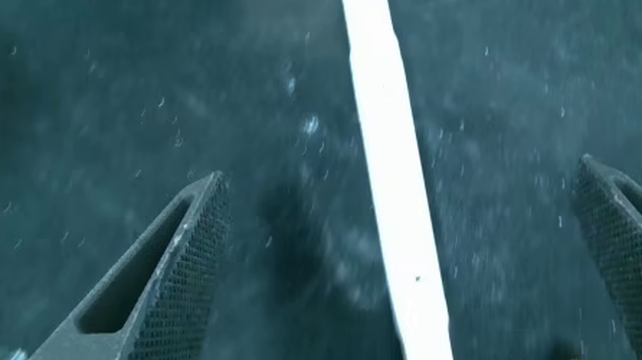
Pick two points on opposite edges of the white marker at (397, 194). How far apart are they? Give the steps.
Real size ~ 1.7 cm
Opposite edges: (373, 199), (424, 190)
Apparent size = sqrt((424 - 373)**2 + (199 - 190)**2) = 52 px
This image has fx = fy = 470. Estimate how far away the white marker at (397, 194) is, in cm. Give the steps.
Depth = focal length * real size / apparent size = 470 * 1.7 / 52 = 15.4 cm
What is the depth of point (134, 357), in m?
0.073
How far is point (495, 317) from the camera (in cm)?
15.7
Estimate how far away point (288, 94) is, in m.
0.159
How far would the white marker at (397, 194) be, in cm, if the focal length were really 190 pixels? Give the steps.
Depth = focal length * real size / apparent size = 190 * 1.7 / 52 = 6.2 cm
